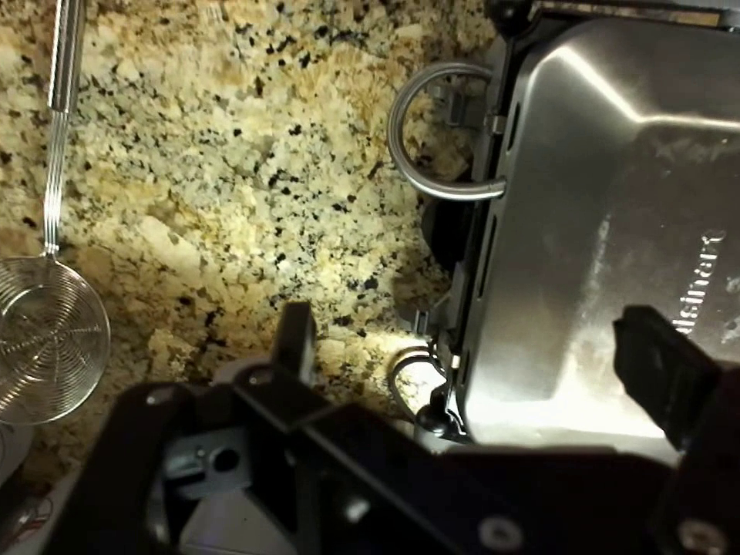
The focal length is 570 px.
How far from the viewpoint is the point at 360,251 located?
479 mm

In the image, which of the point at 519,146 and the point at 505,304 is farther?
the point at 505,304

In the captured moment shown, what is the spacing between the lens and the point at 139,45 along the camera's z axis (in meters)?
0.425

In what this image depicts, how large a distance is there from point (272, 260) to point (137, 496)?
406 mm

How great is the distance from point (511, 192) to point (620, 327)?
0.169m

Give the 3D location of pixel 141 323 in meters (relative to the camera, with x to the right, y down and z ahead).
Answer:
(-0.205, 0.041, 0.505)

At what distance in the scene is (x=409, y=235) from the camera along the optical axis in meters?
0.474

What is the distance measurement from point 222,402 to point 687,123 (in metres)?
0.281

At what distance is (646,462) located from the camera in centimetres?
9.5

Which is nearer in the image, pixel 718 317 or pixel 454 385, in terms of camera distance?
pixel 718 317

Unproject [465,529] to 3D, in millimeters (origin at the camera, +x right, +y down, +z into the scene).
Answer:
(12, 31, 70)

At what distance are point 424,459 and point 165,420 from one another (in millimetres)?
47

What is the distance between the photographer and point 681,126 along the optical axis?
11.46 inches

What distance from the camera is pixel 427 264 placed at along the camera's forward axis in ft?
1.582

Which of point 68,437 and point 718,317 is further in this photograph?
point 68,437

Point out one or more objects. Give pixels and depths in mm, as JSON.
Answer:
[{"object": "silver lid", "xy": [636, 201], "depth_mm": 307}]

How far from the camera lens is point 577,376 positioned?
1.134 feet

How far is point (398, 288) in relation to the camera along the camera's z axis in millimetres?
490
